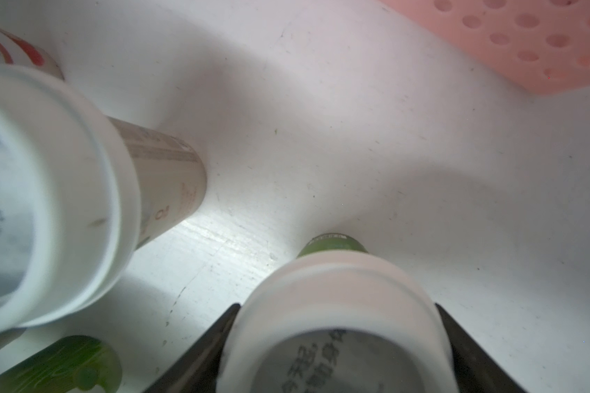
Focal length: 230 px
Does the end effector need a leftward or rightward shift to align with the pink basket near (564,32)?
Answer: right
Measured only along the gripper's pointing direction, how far away from the fingertips is the pink basket, in mm? Leave out the unit.
Answer: 31
I'm the arm. In my wrist camera, how far is the pink basket above or below where I'm pointing, in mm? Leave out the unit. Count down as positive.
Answer: -95
